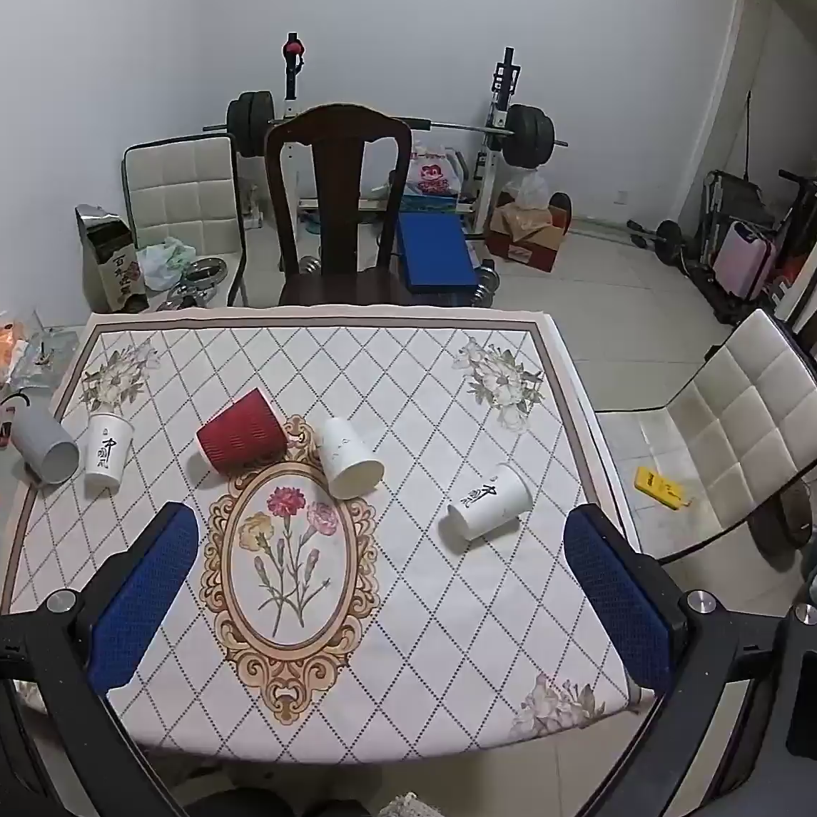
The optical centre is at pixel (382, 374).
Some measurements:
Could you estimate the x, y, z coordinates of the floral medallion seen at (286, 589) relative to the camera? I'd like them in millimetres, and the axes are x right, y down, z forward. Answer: (-112, 250, 474)
